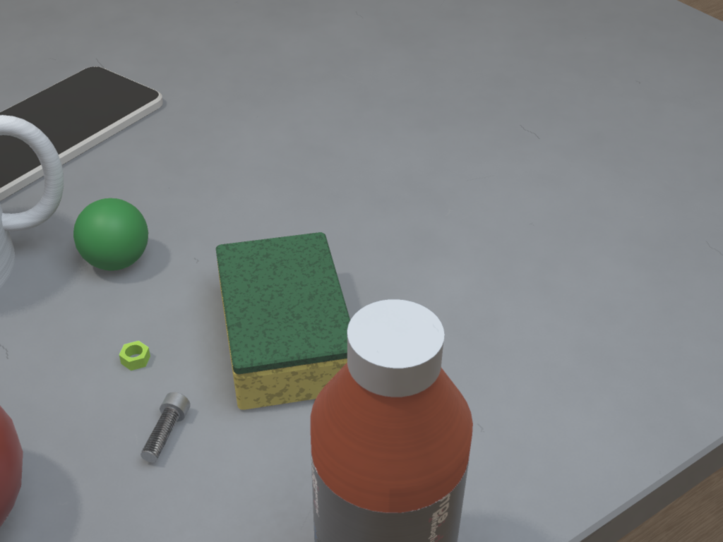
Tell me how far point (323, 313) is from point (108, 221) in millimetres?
132

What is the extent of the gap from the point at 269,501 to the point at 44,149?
0.718 feet

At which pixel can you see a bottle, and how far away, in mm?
[390,434], 288 mm

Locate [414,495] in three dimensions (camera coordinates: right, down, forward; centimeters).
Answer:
(1.7, 7.2, 29.6)

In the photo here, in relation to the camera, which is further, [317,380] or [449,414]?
[317,380]

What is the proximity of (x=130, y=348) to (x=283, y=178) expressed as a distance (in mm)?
169

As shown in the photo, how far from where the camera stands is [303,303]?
0.449m

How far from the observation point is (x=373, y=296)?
19.68 inches

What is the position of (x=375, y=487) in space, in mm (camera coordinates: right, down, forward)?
(5, 69, 293)

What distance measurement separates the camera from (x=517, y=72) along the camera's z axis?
0.688 meters

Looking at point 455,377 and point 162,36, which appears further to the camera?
point 162,36

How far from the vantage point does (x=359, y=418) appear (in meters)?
0.290

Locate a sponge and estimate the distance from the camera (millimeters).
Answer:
(282,317), 441 millimeters

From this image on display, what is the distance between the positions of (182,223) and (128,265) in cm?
5.4

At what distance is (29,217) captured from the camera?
1.648 feet

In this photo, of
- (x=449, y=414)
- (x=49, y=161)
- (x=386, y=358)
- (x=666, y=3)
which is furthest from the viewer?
(x=666, y=3)

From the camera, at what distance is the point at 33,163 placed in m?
0.577

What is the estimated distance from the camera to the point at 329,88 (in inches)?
26.24

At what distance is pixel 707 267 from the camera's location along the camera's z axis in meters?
0.521
